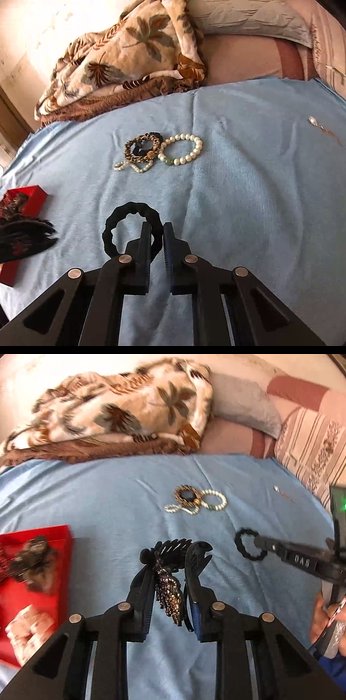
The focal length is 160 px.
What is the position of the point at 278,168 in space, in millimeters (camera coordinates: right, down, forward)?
(137, -8, 181)

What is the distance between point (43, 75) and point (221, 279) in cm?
124.3

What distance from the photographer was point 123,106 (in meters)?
0.48

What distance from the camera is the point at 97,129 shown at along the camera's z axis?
0.41m

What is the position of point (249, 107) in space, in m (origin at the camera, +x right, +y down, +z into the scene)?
(0.156, -0.132, 0.285)

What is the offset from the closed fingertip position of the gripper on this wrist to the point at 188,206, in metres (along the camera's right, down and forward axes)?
(0.032, -0.006, 0.061)

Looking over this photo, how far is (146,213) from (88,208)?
14.9 centimetres

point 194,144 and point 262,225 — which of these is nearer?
point 262,225

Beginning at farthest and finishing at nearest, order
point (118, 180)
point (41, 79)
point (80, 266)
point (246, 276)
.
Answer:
point (41, 79), point (118, 180), point (80, 266), point (246, 276)

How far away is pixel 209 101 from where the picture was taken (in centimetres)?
33.9

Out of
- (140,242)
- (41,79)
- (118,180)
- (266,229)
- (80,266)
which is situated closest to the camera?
(140,242)

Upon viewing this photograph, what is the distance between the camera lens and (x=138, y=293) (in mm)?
61

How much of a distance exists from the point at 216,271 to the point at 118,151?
0.926 feet

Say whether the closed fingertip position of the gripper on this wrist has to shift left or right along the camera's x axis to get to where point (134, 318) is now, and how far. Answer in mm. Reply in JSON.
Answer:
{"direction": "left", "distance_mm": 20}

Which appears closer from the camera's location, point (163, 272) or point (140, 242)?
point (140, 242)

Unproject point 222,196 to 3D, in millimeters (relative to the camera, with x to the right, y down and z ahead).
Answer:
(58, 27, 182)

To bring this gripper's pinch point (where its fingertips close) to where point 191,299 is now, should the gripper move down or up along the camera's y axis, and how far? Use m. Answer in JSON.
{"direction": "down", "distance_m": 0.069}

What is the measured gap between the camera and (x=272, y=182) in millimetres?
172

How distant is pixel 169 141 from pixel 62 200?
0.762ft

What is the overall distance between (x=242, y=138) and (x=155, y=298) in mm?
240

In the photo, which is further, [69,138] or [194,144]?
[69,138]

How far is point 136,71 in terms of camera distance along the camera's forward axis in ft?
1.29

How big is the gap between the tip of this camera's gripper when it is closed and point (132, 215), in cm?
8.3

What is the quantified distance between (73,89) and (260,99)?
55.2 centimetres

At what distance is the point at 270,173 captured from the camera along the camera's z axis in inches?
7.10

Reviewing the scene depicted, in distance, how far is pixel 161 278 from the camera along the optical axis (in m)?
0.14

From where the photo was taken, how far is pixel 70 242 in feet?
0.62
